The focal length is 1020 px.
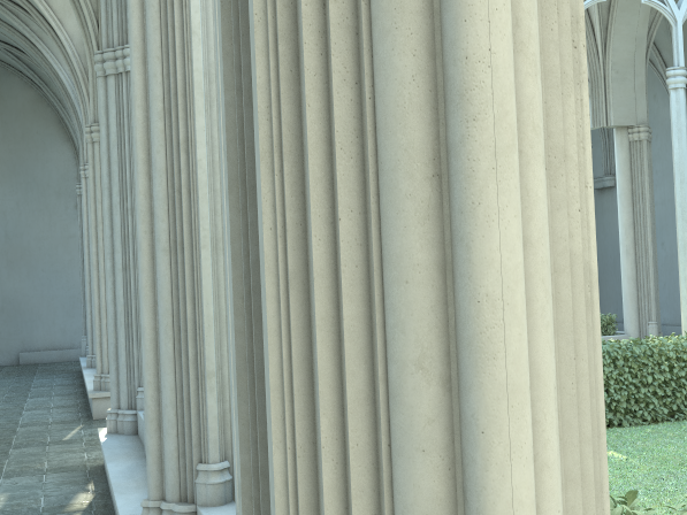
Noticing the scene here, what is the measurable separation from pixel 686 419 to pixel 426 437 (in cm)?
945

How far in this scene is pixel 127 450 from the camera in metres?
8.96

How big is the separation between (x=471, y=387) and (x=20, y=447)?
436 inches

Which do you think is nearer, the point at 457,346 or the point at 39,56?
the point at 457,346

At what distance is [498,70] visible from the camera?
175cm

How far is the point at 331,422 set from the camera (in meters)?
1.88

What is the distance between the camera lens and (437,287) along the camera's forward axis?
180 centimetres

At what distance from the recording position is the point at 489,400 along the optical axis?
5.68 ft

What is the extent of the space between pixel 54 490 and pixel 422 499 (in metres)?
8.07

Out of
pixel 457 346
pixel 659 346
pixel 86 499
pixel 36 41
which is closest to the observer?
pixel 457 346

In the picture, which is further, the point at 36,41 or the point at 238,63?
the point at 36,41

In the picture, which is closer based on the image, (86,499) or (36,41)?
(86,499)

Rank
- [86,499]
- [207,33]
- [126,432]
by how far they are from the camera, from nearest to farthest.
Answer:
[207,33] → [86,499] → [126,432]

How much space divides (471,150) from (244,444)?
947 mm

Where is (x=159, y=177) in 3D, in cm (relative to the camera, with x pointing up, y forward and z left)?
(43, 559, 98)

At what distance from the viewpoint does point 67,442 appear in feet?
40.0

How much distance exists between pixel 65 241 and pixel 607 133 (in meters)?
14.1

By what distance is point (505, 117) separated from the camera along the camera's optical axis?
175cm

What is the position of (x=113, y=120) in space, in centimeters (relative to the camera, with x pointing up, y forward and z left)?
(133, 1007, 221)

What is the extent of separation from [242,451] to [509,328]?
836 millimetres

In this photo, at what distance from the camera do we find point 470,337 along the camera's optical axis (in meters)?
1.75

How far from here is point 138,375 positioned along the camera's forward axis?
32.6ft

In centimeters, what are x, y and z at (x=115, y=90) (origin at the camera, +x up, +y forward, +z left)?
(162, 1007, 219)
